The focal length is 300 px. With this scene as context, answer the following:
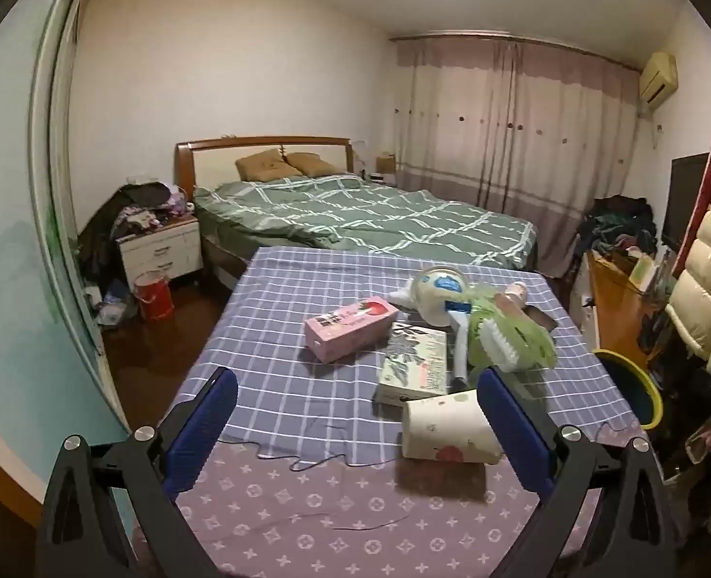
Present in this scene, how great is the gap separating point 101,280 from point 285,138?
196.3cm

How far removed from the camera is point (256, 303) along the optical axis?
0.47m

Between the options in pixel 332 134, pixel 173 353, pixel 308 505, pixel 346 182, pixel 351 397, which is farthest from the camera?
pixel 332 134

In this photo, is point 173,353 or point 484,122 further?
point 484,122

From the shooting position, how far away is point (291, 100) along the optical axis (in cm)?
235.2

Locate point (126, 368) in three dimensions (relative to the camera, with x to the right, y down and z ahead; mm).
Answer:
(-1239, 429, 1201)

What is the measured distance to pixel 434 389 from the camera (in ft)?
0.95

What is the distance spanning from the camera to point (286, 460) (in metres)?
0.23

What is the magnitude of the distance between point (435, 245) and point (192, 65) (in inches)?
88.40

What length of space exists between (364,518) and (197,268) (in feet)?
6.82

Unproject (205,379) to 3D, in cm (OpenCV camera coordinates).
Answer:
(-17.9, 10.7, 30.8)

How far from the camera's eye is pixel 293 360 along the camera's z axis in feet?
1.18

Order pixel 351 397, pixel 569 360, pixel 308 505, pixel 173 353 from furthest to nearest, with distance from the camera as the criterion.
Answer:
pixel 173 353, pixel 569 360, pixel 351 397, pixel 308 505

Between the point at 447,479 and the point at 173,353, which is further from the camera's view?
the point at 173,353

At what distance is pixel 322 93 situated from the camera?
255.7 cm

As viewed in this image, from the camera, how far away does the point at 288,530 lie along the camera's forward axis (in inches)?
6.82

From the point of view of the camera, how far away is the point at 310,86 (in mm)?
2423

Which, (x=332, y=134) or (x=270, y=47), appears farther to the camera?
(x=332, y=134)

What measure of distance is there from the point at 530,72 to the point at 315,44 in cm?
224.4

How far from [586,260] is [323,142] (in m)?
2.61

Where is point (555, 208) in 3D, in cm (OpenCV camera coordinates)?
(202.4, -81.1, 241.7)

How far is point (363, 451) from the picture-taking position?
251 millimetres

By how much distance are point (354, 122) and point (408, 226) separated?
86.33 inches
